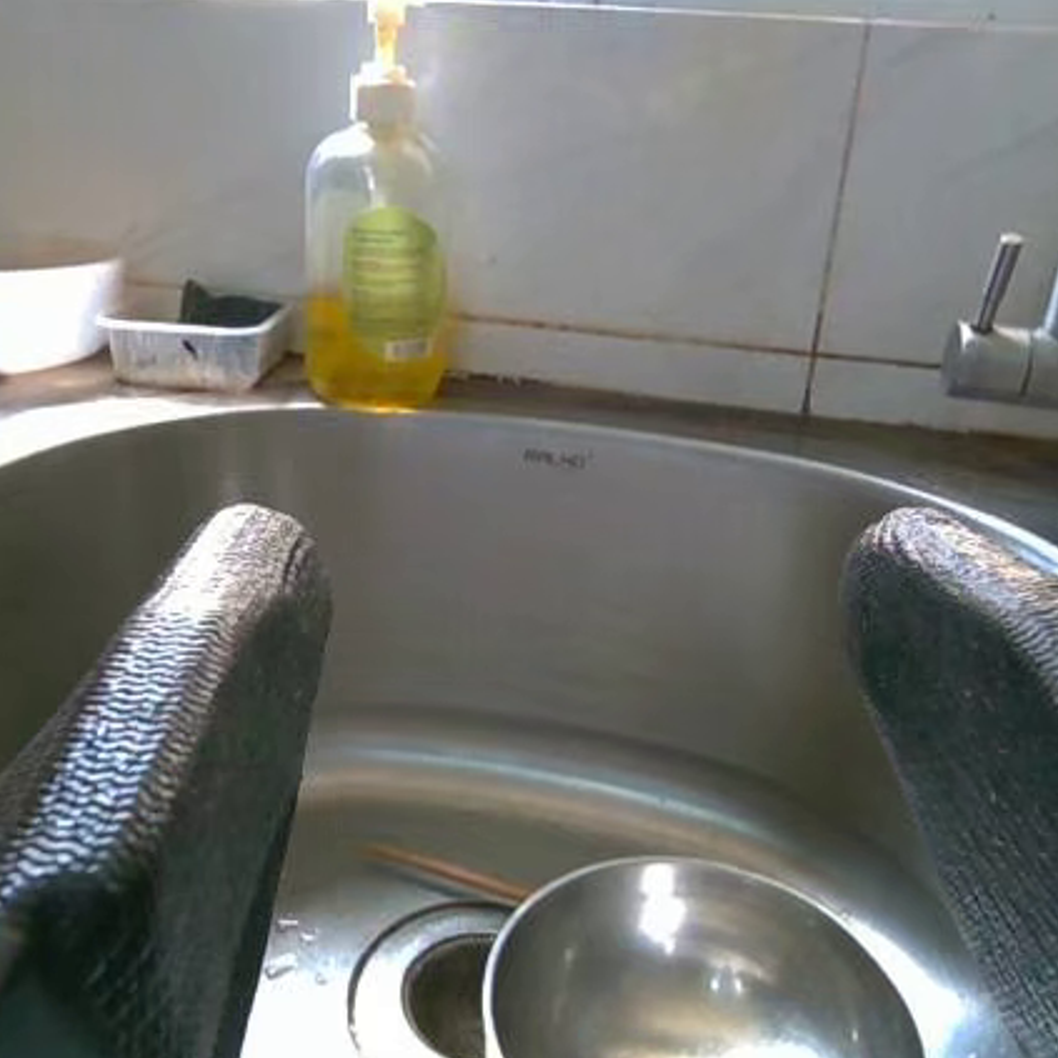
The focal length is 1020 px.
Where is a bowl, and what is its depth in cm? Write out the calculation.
Pixel: (644, 966)
Edge pixels: (488, 966), (876, 966)
Span in pixels = 876 − 488 = 388 px
Real span ≈ 14.0 cm
Distance from the camera = focal length × real span / span in pixels = 1020 × 14.0 / 388 = 36.8 cm
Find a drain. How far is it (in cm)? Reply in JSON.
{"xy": [416, 984], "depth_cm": 41.7}
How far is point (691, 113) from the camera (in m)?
0.477
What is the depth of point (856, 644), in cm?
10.2
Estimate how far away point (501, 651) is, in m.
0.508
